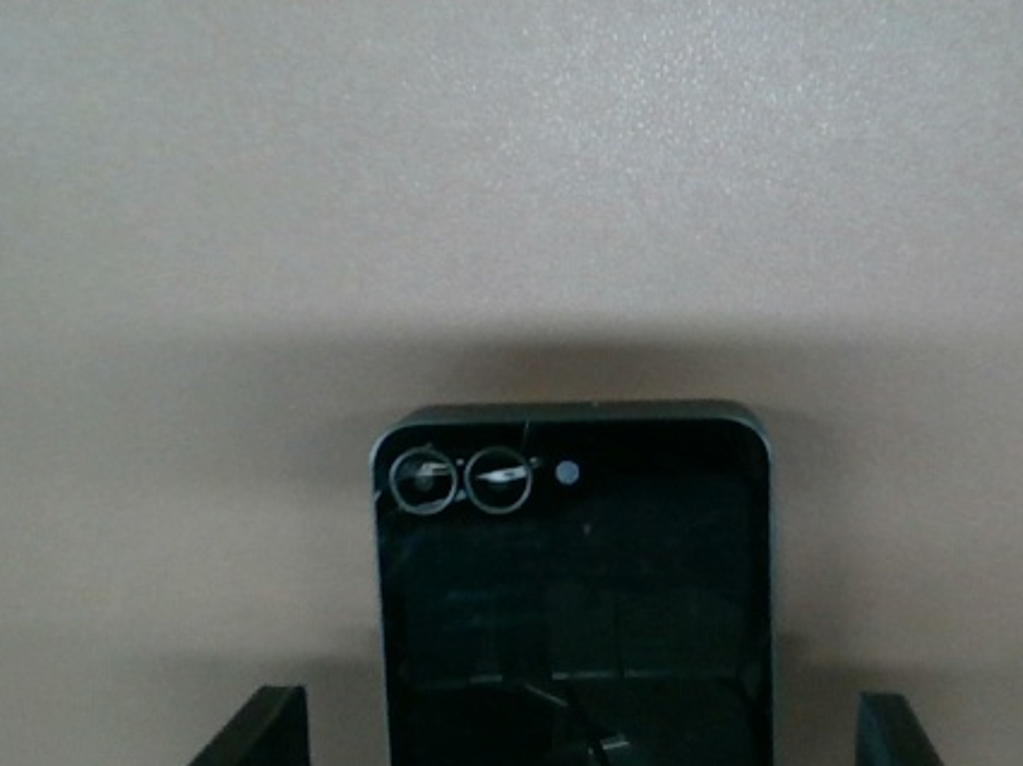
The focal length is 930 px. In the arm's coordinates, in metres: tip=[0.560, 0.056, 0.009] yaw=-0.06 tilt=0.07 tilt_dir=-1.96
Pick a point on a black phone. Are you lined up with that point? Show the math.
Black phone: pixel (579, 649)
Going straight down, the gripper lands at: (585, 712)
Offset right in the picture ≈ 0.000 m
Offset up in the picture ≈ 0.015 m
Picture right, in the arm's axes = (cos(yaw), sin(yaw)) = (cos(-0.06), sin(-0.06)) = (0.998, -0.060)
Picture up, in the arm's axes = (-sin(yaw), cos(yaw)) = (0.060, 0.998)
Move = offset right * picture right + offset up * picture up = 0.000 * (0.998, -0.060) + 0.015 * (0.060, 0.998) = (0.001, 0.015) m
New position = tip + move = (0.560, 0.056) + (0.001, 0.015) = (0.561, 0.071) m
Distance to move = sqrt(0.001^2 + 0.015^2) = 0.015 m
Lined up (within 0.02 m)? 0.015 < 0.02, so yes
